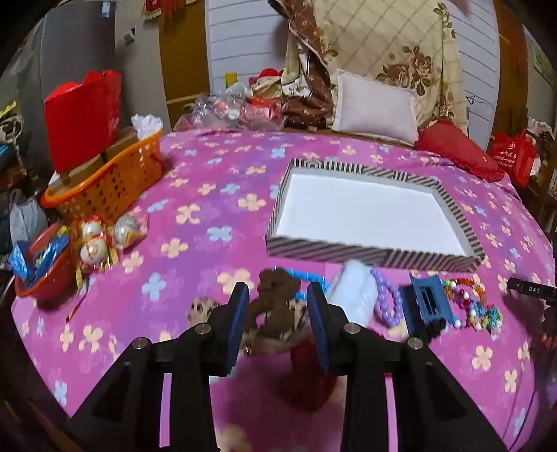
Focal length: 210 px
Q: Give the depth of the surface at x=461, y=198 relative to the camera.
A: around 15.3 in
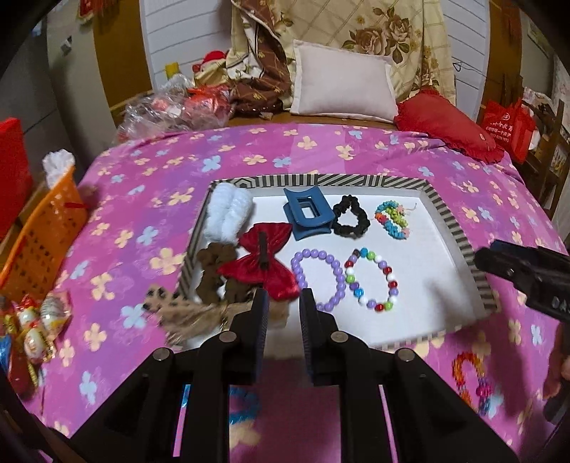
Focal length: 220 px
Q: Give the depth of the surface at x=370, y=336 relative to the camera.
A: around 7.2 in
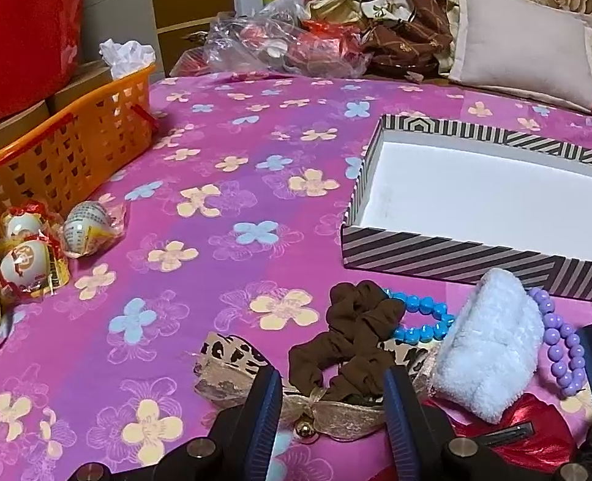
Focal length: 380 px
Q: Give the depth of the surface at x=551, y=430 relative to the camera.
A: around 5.3 in
